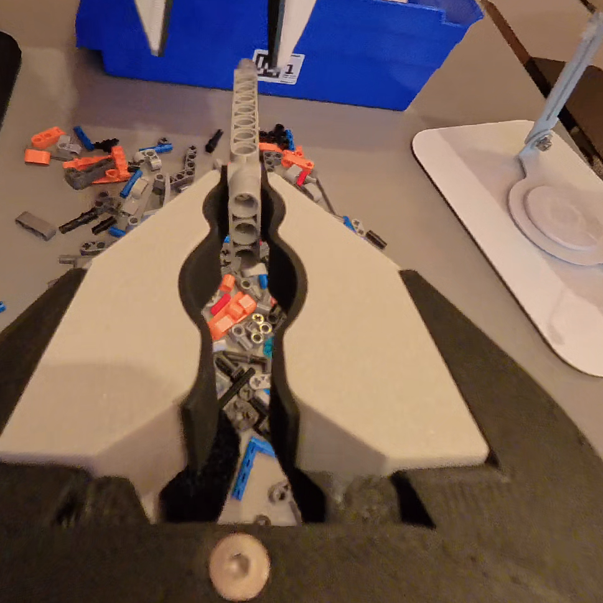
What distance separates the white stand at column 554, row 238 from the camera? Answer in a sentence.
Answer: The white stand at column 554, row 238 is at a depth of 39.7 cm.
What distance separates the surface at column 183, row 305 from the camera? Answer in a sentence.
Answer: The surface at column 183, row 305 is at a depth of 8.6 cm.
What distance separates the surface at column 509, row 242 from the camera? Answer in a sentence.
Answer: The surface at column 509, row 242 is at a depth of 39.2 cm.
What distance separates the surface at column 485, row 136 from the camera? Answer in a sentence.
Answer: The surface at column 485, row 136 is at a depth of 45.2 cm.
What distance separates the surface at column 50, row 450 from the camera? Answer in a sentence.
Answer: The surface at column 50, row 450 is at a depth of 6.4 cm.
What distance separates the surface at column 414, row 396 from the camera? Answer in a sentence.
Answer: The surface at column 414, row 396 is at a depth of 7.6 cm.
